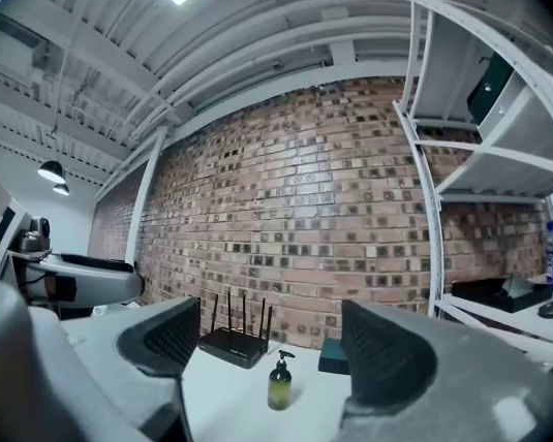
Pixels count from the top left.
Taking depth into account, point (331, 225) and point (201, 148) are 124.1 cm apart.
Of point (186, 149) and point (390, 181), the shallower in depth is point (390, 181).
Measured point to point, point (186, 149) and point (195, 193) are 61.3 cm apart.
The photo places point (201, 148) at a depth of 121.3 cm.
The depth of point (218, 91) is 147.9 cm.
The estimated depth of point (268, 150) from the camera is 91.8 cm.
